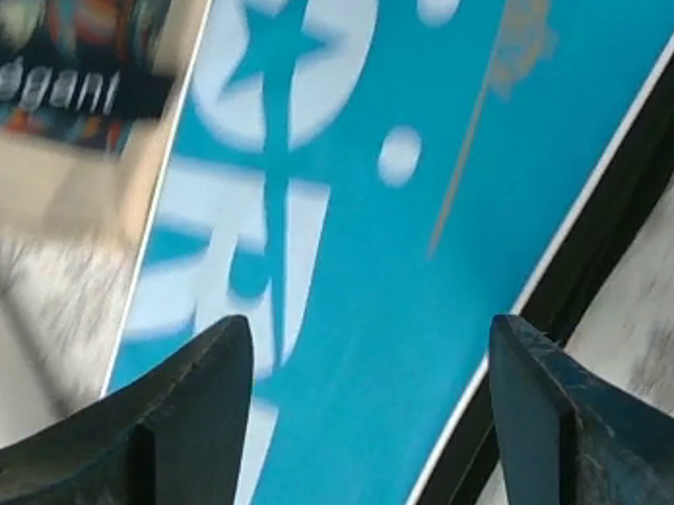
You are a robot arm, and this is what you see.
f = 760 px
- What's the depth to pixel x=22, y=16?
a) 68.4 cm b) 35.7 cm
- b
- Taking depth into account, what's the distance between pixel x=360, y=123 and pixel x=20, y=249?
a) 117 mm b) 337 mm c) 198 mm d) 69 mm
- b
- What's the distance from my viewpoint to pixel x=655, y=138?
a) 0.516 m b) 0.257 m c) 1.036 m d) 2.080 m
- b
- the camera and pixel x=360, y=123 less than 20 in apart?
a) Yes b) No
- a
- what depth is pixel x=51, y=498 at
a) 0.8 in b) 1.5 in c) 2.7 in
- c
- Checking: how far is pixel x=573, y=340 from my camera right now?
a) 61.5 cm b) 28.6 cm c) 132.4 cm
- b
